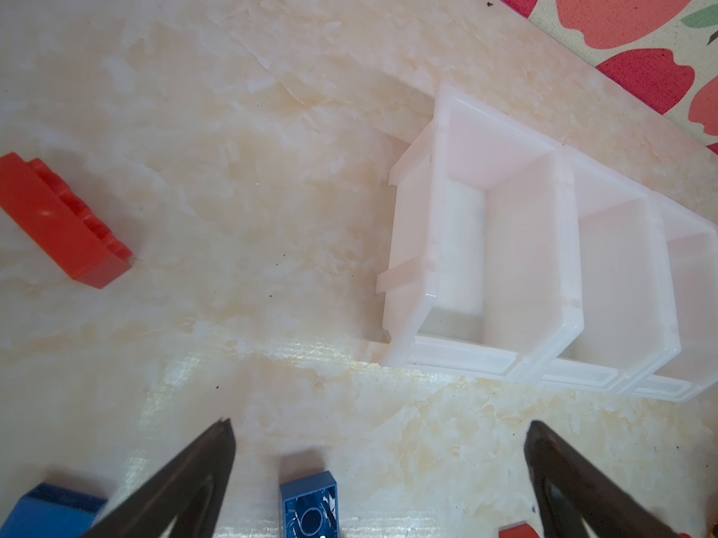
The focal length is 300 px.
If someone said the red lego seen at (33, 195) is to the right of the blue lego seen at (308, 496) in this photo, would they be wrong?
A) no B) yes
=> B)
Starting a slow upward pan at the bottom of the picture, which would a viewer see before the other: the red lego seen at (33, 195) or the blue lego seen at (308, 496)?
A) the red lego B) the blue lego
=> B)
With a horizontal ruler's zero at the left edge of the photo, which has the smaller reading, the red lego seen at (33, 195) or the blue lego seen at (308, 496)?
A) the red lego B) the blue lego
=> A)
